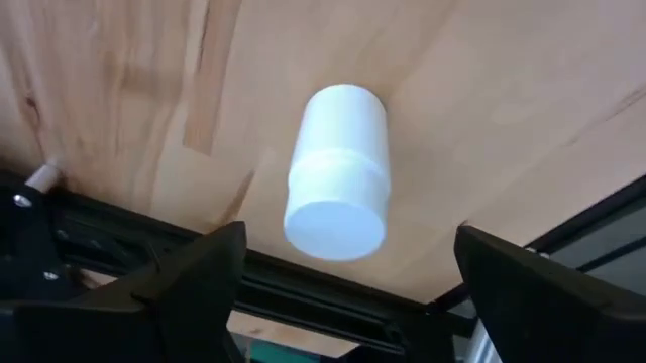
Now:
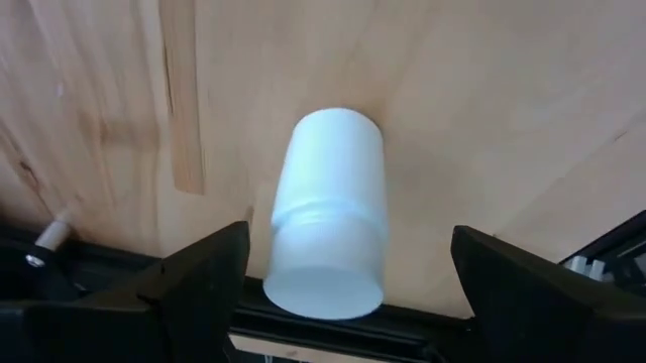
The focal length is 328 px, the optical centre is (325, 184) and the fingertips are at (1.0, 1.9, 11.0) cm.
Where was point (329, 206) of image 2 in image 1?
[346, 158]
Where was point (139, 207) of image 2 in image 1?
[141, 160]
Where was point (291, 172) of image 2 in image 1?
[308, 133]
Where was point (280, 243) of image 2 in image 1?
[298, 187]
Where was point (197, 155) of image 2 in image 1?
[213, 114]
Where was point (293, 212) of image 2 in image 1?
[311, 161]
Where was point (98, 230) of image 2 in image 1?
[89, 180]
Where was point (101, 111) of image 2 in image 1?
[129, 56]
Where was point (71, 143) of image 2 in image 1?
[88, 84]
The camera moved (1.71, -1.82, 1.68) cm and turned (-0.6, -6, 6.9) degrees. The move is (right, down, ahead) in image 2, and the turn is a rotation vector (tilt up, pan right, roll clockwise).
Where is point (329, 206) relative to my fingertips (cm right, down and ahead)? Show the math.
Match in image 1: (346, 158)
Lens distortion: small
Without the rotation = (346, 158) rotated by (0.6, 6, -6.9) degrees = (377, 150)
Disparity in y = 150 - 206 = -56 px
Pixels from centre = 150 - 184 = -34 px
Depth = (focal length * move down - pixels from centre * move ahead) / disparity = (328 * (-1.82) - (-34) * 1.68) / (-56) = (-596.96 - (-57.12)) / (-56) = -539.84 / (-56) = 9.6 cm
Right of the camera = (x - centre x) * depth / focal length = (329 - 325) * 9.6 / 328 = 0.1 cm
Down from the camera = (y - centre y) * depth / focal length = (206 - 184) * 9.6 / 328 = 0.6 cm
Offset = (right, down, depth) - fingertips = (0.1, 0.6, 9.6) - (1.0, 1.9, 11.0) = (-0.9, -1.3, -1.4) cm
If I closed now, would that point be between the fingertips? maybe
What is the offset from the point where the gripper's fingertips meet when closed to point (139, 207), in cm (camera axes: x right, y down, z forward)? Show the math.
Match in image 1: (141, 160)
Lens distortion: small
Without the rotation = (141, 160) rotated by (0.6, 6, -6.9) degrees = (182, 177)
Disparity in x = 182 - 139 = 43 px
Pixels from centre = 182 - 325 = -143 px
Depth = (focal length * move right - pixels from centre * move ahead) / disparity = (328 * 1.71 - (-143) * 1.68) / 43 = (560.88 - (-240.24)) / 43 = 801.12 / 43 = 18.6 cm
Right of the camera = (x - centre x) * depth / focal length = (139 - 325) * 18.6 / 328 = -10.5 cm
Down from the camera = (y - centre y) * depth / focal length = (207 - 184) * 18.6 / 328 = 1.3 cm
Offset = (right, down, depth) - fingertips = (-10.5, 1.3, 18.6) - (1.0, 1.9, 11.0) = (-11.5, -0.6, 7.6) cm
If I closed now, would that point be between the fingertips? no
